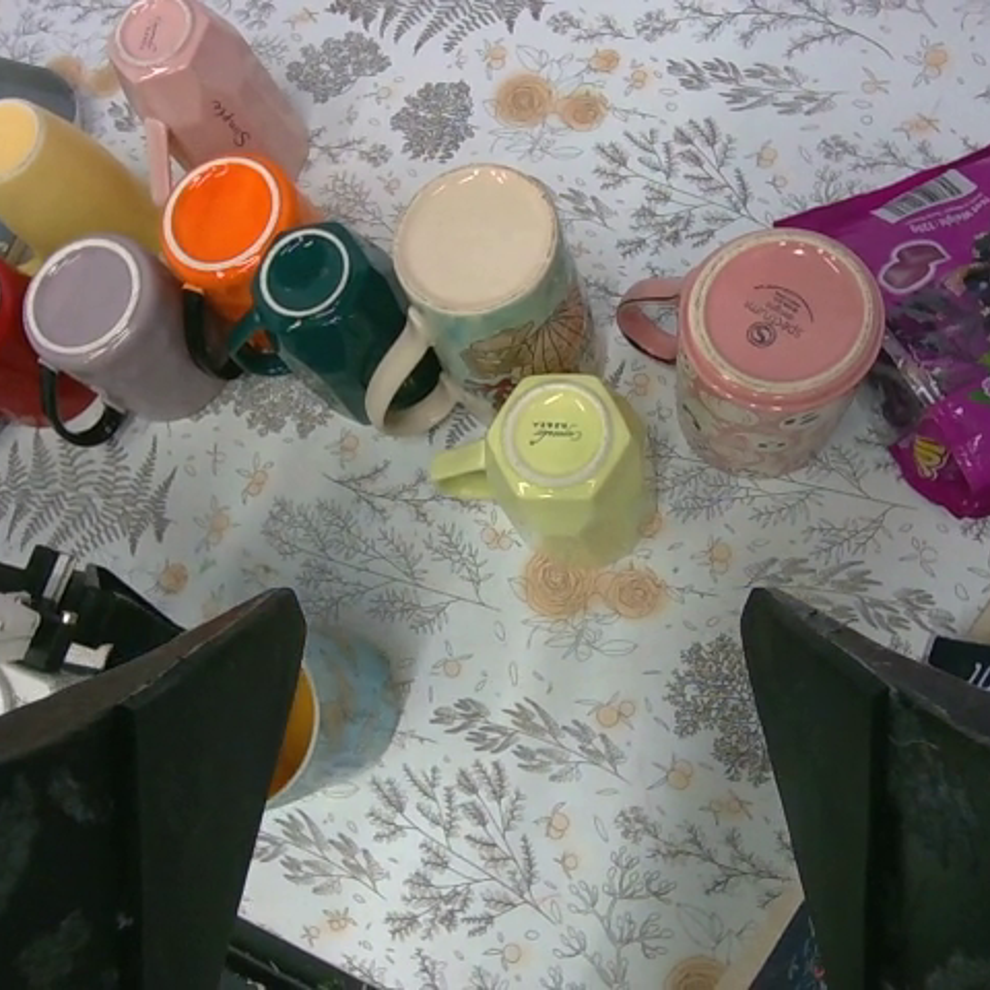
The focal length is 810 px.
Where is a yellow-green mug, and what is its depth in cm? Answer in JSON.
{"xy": [562, 463], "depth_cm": 35.0}
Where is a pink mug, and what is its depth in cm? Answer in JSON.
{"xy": [199, 87], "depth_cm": 45.1}
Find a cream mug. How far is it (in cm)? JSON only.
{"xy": [52, 184], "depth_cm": 46.4}
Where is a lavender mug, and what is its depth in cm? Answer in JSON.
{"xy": [112, 320], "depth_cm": 43.7}
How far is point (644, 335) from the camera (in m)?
0.458
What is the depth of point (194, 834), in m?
0.102
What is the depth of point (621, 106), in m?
0.510
